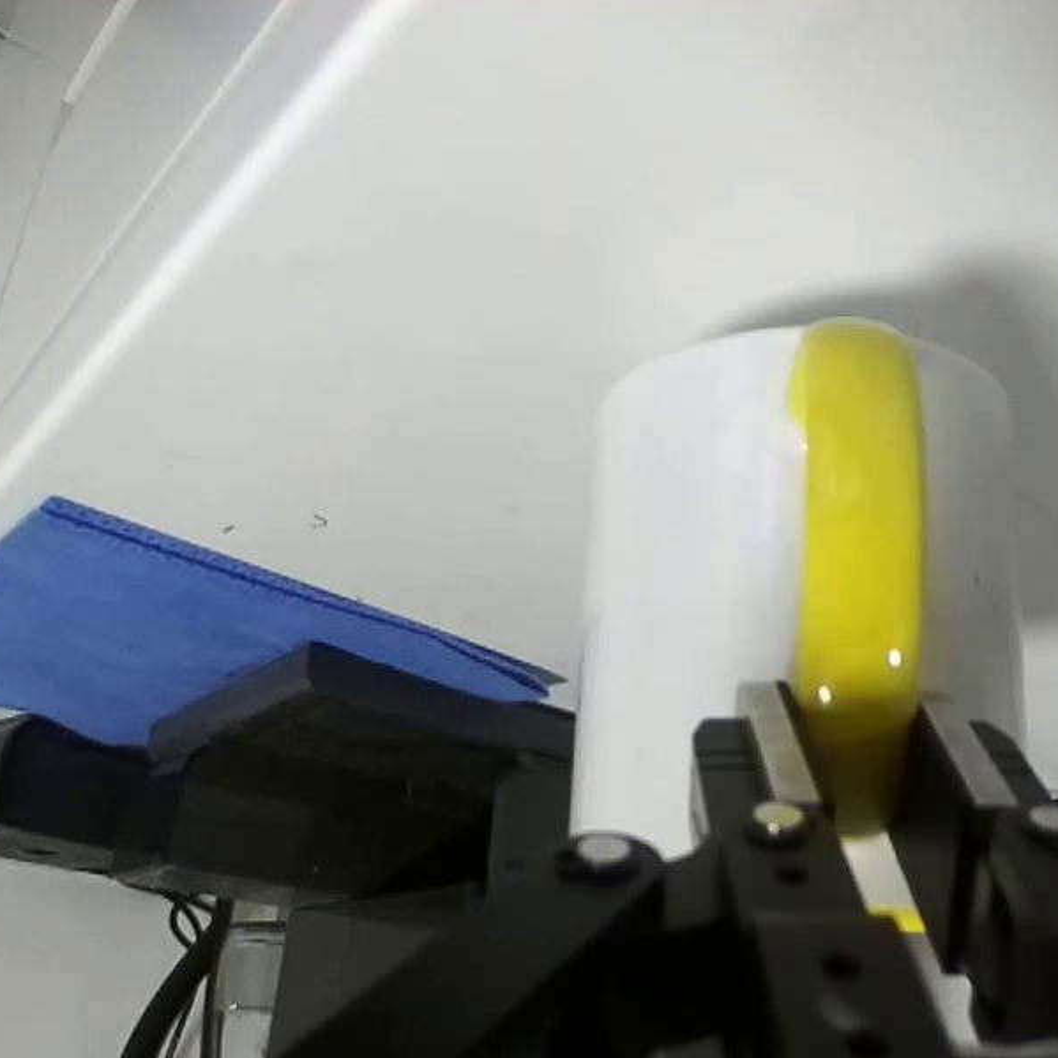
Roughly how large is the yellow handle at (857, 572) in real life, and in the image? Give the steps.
Real span ≈ 7.3 cm
Edges: (856, 322), (859, 830)
Span in the image = √((859 − 856)² + (830 − 322)²) = 508 px
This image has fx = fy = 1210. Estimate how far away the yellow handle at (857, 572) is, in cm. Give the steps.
Distance from the camera = focal length × real span ÷ span in the image = 1210 × 7.3 ÷ 508 = 17.4 cm
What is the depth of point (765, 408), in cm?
18.5
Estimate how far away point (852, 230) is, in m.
0.229
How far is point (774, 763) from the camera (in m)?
0.143
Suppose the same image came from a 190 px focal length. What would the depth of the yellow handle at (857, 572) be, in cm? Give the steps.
Distance from the camera = focal length × real span ÷ span in the image = 190 × 7.3 ÷ 508 = 2.7 cm
